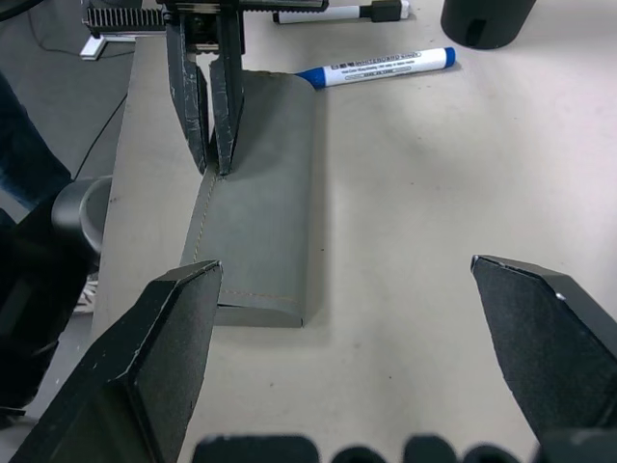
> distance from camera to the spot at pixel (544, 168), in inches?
approximately 9.2in
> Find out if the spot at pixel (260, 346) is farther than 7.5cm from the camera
yes
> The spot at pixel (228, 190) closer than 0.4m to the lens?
yes
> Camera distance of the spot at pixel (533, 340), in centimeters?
approximately 7.8cm
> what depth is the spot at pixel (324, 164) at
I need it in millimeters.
approximately 240mm
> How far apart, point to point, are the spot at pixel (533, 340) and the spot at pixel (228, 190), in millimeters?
approximately 149mm
